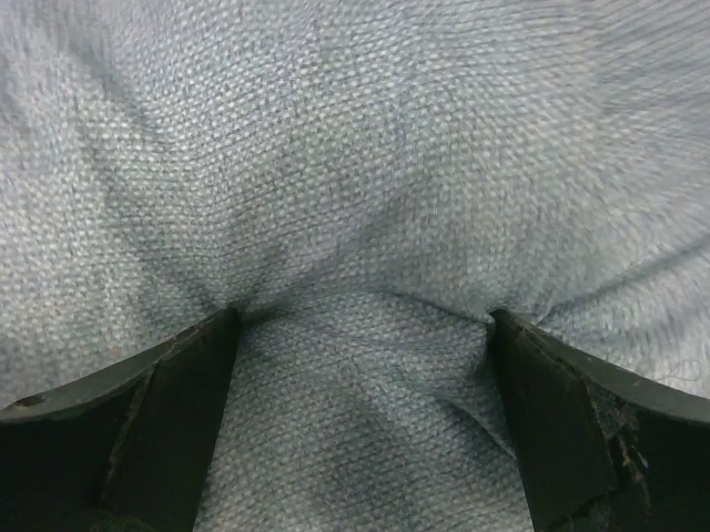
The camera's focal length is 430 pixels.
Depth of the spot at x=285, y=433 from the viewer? The depth is 13.8 centimetres.
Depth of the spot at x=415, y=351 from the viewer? The depth is 13.8 centimetres.
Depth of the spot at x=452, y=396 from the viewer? The depth is 13.6 centimetres.
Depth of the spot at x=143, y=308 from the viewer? The depth is 13.9 centimetres.
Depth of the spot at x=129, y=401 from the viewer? The depth is 8.4 centimetres.
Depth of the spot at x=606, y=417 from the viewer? The depth is 7.5 centimetres.
